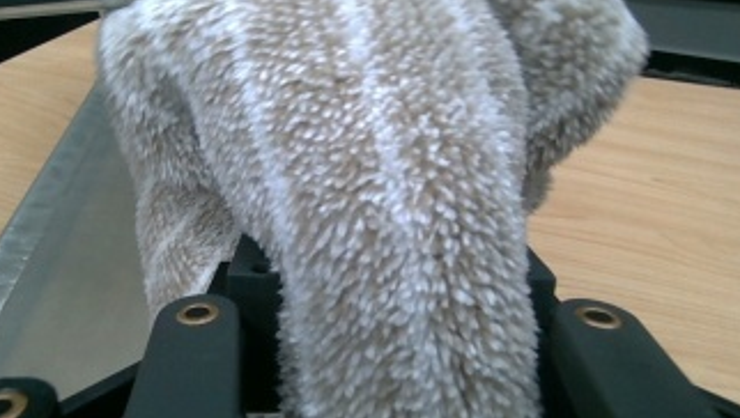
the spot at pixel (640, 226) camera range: 0.331 metres
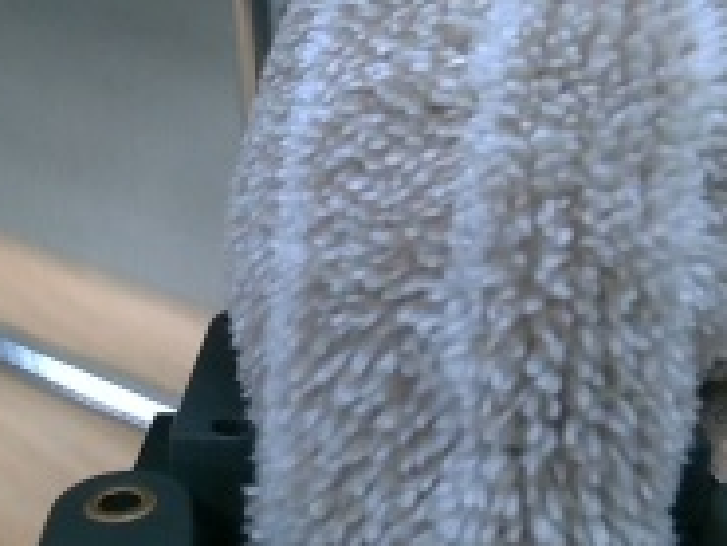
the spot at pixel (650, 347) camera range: 0.067 metres
